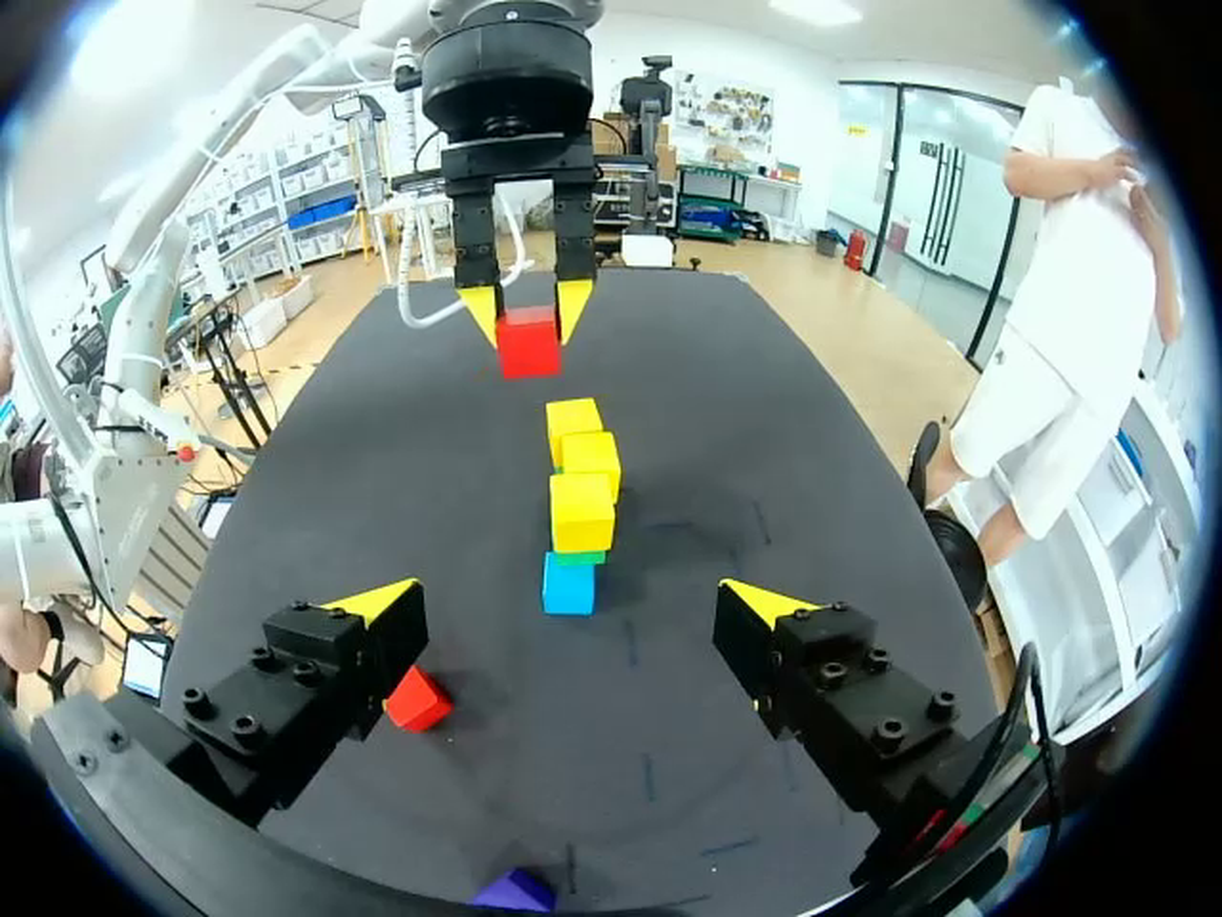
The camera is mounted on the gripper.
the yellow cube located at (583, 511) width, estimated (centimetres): 3
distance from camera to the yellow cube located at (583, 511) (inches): 8
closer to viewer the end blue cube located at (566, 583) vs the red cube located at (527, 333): red cube
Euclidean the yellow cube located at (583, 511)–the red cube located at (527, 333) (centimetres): 9
